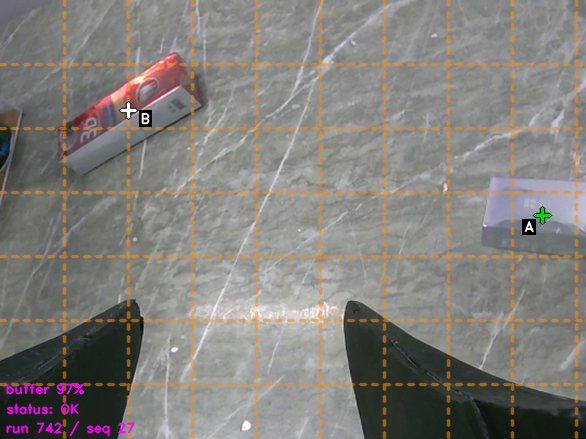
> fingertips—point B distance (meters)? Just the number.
0.423
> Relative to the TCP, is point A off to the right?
yes
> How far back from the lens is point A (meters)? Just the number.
0.275
